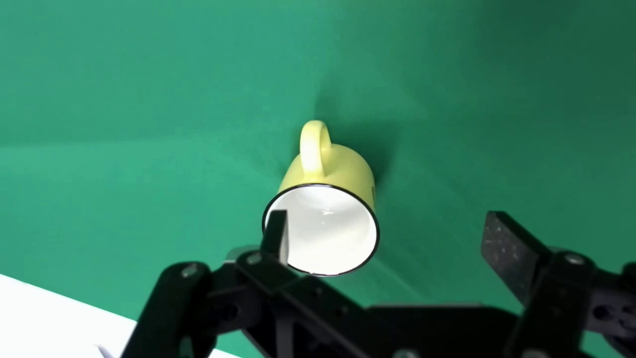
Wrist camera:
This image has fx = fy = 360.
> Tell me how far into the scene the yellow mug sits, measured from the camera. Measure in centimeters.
35.6 cm
